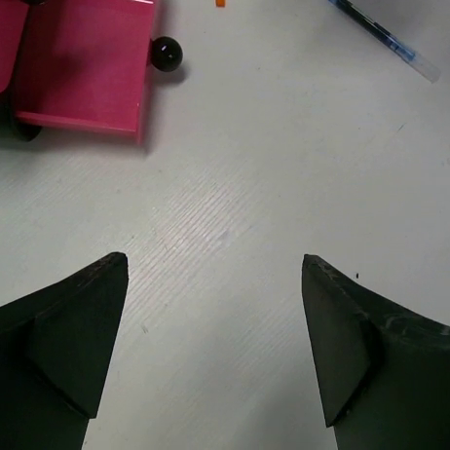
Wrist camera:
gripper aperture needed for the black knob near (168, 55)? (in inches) 1.1
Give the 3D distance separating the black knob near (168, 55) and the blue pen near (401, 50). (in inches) 9.4
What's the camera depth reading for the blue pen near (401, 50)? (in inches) 15.2
